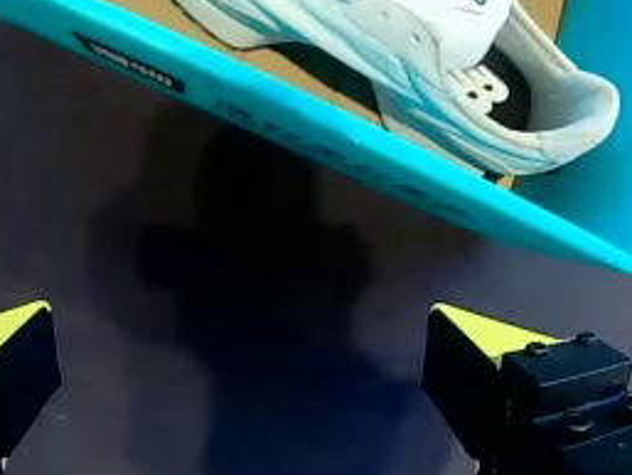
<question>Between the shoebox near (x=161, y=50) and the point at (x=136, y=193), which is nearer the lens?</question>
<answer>the shoebox near (x=161, y=50)</answer>
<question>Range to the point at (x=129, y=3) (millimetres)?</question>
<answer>approximately 272 millimetres</answer>
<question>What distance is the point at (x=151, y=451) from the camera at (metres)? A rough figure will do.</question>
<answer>approximately 0.32 metres</answer>
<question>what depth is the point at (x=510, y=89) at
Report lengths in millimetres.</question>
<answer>approximately 290 millimetres</answer>
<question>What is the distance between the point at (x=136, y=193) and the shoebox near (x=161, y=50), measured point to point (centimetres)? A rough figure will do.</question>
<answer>approximately 15 centimetres</answer>
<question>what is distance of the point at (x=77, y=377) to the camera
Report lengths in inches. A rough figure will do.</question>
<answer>approximately 12 inches</answer>
